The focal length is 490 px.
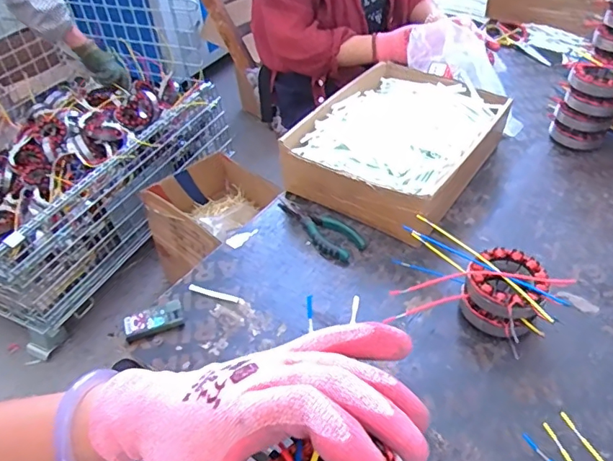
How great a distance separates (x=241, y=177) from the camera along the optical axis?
4.457 ft

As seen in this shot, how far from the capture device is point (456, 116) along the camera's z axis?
0.767 meters

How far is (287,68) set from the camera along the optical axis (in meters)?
1.143

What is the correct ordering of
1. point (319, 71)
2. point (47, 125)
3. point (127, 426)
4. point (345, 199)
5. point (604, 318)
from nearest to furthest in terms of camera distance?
point (127, 426)
point (604, 318)
point (345, 199)
point (319, 71)
point (47, 125)

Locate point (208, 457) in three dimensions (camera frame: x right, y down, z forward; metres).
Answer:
(-0.046, 0.107, 0.232)

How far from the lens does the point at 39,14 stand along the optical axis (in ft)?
4.316

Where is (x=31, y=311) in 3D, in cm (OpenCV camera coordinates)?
(-64.4, 18.9, 116.0)

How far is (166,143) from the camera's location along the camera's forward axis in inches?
54.15

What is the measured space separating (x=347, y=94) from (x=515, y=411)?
53.5cm

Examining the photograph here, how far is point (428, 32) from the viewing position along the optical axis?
851mm

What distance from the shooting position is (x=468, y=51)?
2.693ft

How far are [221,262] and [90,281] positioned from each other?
726 mm

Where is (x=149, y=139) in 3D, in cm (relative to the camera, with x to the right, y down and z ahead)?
(-41.8, -24.2, 131.6)

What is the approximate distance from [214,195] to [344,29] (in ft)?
1.947

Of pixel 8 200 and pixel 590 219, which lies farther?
pixel 8 200

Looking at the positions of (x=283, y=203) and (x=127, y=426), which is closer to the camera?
(x=127, y=426)

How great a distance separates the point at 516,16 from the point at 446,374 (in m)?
0.972

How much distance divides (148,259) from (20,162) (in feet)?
1.408

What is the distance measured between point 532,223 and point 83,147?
1.082m

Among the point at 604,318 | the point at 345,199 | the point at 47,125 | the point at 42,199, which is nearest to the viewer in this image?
the point at 604,318

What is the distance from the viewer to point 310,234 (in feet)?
2.248

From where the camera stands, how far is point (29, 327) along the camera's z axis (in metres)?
1.205

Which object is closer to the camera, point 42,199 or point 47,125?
point 42,199
